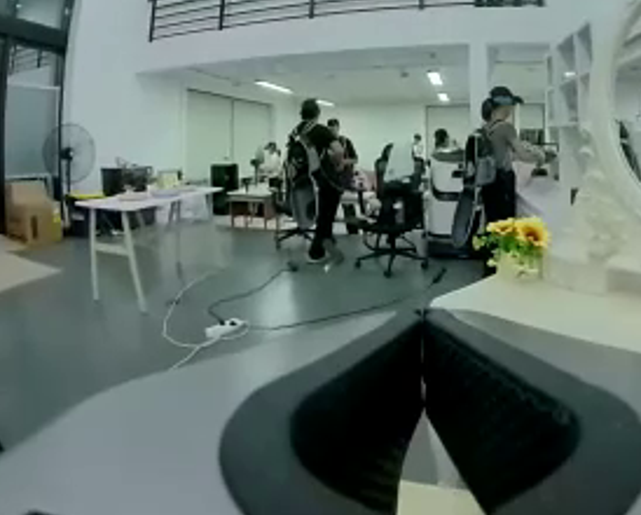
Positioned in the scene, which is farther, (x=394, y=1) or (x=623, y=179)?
(x=394, y=1)

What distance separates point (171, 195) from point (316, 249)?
1.333 m

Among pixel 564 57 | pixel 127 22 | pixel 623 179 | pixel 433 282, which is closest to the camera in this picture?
pixel 623 179

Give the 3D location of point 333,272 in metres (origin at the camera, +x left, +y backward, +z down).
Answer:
(-0.105, -3.113, 0.130)

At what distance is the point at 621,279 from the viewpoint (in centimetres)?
63.7

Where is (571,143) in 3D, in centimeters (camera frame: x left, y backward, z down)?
(-172.9, -195.4, -71.2)

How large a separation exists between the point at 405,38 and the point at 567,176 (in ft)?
8.300

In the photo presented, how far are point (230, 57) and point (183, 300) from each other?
3.078 m

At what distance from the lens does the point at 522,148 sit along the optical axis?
207.4 centimetres

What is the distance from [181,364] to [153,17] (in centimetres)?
474.2

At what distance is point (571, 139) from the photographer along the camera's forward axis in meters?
1.939

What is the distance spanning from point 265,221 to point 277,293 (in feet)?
6.590

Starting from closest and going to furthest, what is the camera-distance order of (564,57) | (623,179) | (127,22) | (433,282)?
(623,179) → (564,57) → (433,282) → (127,22)

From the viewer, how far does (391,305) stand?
2.463 m

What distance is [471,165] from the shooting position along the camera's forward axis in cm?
226.5

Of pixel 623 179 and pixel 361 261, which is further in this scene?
pixel 361 261

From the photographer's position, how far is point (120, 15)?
3897 mm

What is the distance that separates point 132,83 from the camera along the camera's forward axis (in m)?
4.409

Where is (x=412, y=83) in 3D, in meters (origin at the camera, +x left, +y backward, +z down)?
(-1.267, -4.568, -2.500)

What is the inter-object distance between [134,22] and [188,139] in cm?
183.2

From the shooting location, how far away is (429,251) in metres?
3.288

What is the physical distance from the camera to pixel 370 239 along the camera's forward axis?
338.1 centimetres

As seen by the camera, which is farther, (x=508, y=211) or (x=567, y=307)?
(x=508, y=211)
